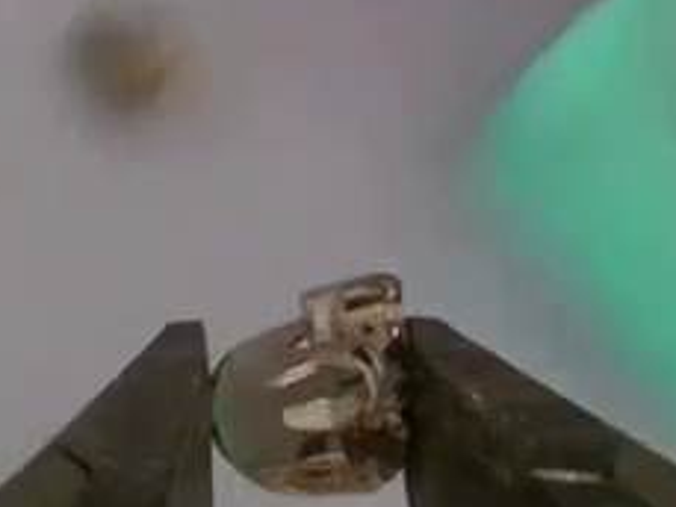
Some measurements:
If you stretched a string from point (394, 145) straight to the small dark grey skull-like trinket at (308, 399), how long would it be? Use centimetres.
13.7 centimetres
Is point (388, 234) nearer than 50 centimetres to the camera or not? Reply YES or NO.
YES
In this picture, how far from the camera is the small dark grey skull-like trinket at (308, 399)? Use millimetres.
About 100 millimetres.
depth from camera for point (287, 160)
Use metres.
Roughly 0.220 metres.
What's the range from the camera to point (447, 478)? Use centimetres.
The camera is 9.0 centimetres from point (447, 478).
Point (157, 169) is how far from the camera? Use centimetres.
About 20.9 centimetres.
